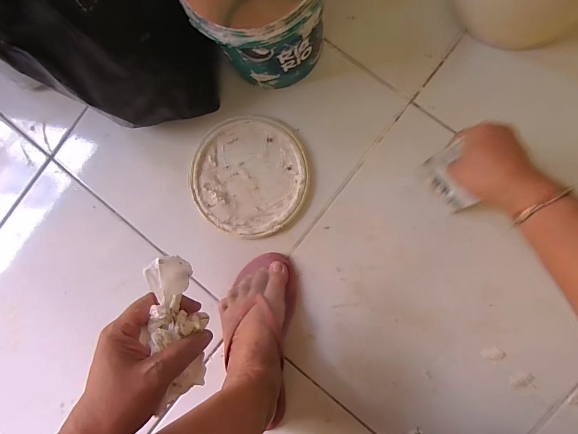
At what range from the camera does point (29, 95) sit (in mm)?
537

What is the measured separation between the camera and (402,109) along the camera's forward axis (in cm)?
45.2

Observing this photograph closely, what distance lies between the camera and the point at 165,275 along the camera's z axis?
11.04 inches

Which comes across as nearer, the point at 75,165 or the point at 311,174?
the point at 311,174

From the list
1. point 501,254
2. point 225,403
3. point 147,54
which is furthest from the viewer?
point 501,254

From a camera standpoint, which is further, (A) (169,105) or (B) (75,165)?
(B) (75,165)

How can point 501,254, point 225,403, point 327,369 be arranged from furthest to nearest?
point 327,369 > point 501,254 > point 225,403

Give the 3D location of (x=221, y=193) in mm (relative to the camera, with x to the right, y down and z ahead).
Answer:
(-99, -34, 475)

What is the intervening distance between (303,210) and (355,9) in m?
0.294

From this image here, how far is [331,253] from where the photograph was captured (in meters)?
0.463

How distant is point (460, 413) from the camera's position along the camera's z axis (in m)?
0.440

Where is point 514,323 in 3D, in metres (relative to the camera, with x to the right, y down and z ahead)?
(0.300, 0.142, 0.430)

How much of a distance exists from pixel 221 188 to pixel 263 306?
17.9cm

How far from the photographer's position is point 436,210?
0.439 m

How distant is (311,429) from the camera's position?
46.6cm

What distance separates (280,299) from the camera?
0.450m

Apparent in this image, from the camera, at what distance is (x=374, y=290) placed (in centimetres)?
45.6

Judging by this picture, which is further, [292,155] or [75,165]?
[75,165]

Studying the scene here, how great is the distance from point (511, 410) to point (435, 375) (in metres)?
0.099

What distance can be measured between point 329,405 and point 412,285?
0.212 meters

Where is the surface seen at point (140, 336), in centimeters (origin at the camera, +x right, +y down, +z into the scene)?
(-12.5, 10.0, 27.3)

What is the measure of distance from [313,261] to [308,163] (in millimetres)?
140

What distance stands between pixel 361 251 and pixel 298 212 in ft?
0.345
